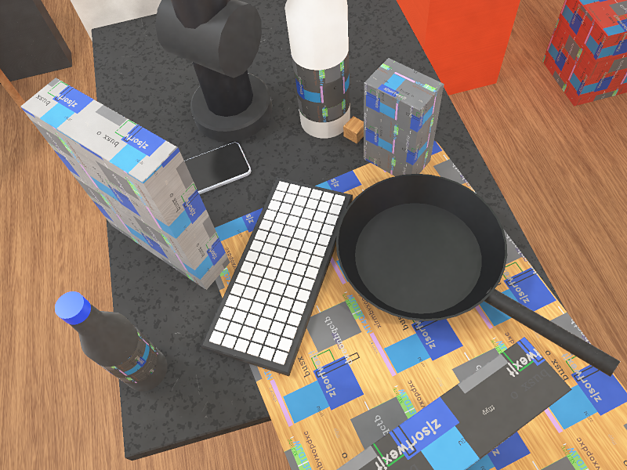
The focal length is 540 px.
Q1. closer one? the box at x=131, y=179 / pixel x=488, y=296
A1. the box at x=131, y=179

Q2. closer one? the keyboard at x=278, y=276 / the bottle at x=114, y=342
A2. the bottle

Q3. closer one? pixel x=74, y=410 / the pan at x=436, y=257
A3. the pan at x=436, y=257

Q4. closer one? pixel x=451, y=294 / pixel x=470, y=406
A4. pixel x=470, y=406

Q5. closer one? pixel x=385, y=132 / pixel x=91, y=74
A5. pixel x=385, y=132

Q6. I'd like the distance from the camera to pixel x=473, y=218.
A6. roughly 816 mm

